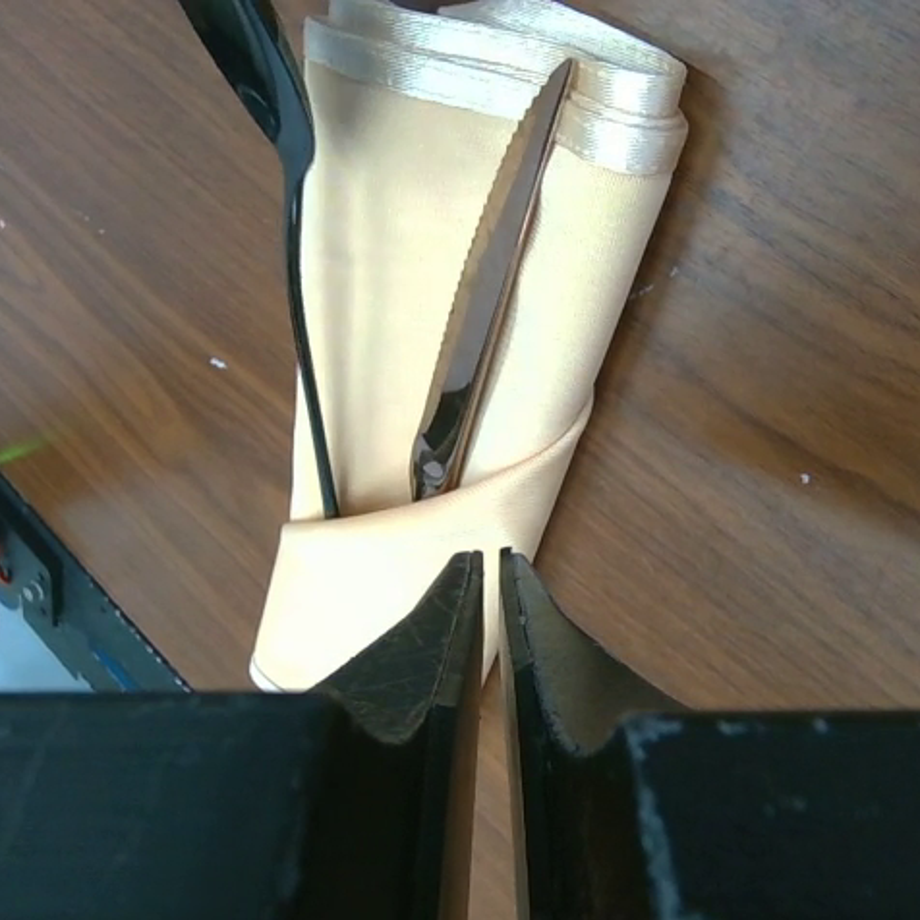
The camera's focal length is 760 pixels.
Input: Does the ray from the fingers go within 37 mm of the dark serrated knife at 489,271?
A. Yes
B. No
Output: A
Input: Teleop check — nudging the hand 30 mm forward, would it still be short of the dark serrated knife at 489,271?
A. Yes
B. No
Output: A
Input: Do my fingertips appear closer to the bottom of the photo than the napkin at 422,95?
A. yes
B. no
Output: A
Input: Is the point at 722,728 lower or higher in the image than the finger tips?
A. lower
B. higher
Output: A
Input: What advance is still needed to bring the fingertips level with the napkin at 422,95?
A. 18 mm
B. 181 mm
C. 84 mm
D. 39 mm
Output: C
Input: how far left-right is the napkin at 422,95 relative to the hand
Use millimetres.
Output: Left 14 mm
